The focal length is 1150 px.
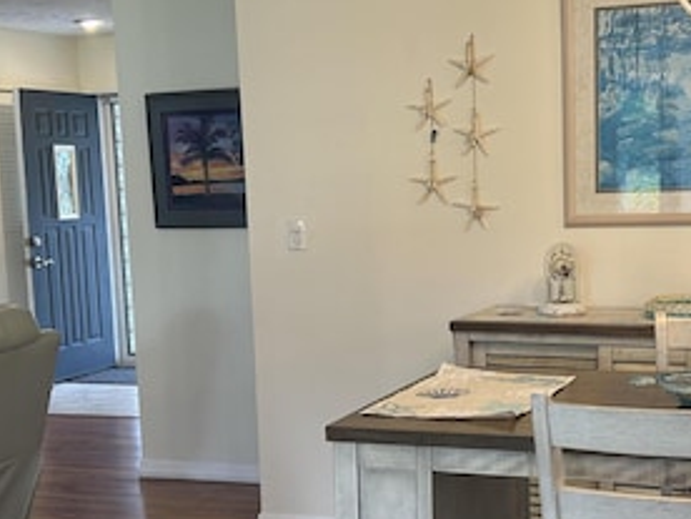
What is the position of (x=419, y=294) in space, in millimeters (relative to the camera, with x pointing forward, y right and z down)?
(4177, 270, 128)

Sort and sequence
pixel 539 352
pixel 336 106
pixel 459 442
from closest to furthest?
pixel 459 442, pixel 539 352, pixel 336 106

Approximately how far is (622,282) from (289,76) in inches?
57.0

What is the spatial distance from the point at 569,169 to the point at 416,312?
763 millimetres

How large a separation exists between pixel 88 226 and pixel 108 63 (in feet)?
3.76

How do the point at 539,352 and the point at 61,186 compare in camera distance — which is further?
the point at 61,186

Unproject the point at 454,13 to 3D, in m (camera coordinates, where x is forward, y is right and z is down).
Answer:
(4.04, 0.38, -0.85)

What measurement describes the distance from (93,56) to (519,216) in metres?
5.08

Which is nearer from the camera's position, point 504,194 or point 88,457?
point 504,194

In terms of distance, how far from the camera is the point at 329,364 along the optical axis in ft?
14.2

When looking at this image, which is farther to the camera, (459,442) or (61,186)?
(61,186)

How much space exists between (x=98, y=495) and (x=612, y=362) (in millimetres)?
2652

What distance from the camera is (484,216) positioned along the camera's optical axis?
4.05 metres

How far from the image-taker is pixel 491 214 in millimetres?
4035

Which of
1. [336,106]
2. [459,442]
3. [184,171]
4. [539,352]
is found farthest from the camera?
[184,171]

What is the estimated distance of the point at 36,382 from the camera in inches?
153

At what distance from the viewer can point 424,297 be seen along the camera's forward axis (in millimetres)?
4172

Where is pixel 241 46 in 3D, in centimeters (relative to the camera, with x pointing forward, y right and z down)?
(440, -39, -80)

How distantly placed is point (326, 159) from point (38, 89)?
13.9 ft

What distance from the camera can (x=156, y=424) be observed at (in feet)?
17.7

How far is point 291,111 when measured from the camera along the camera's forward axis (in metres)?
4.34

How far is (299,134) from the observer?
14.2 feet

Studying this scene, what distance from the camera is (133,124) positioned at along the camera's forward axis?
5334mm
